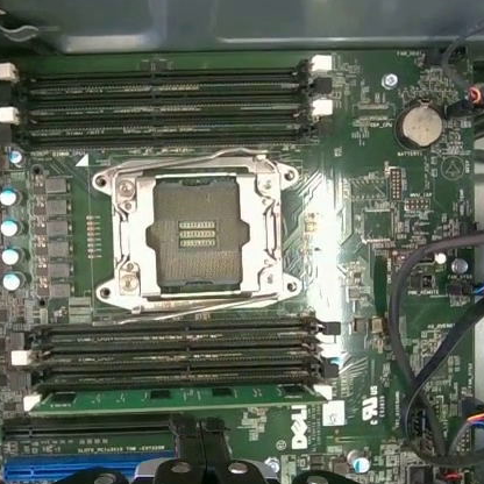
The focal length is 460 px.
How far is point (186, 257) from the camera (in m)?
0.232
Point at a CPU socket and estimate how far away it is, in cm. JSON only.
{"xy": [197, 220], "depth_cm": 23.1}
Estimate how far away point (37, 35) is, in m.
0.215
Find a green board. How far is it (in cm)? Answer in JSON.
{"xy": [372, 199], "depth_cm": 23.5}
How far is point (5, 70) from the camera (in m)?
0.212
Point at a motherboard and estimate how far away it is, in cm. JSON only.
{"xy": [137, 241], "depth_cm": 22.6}
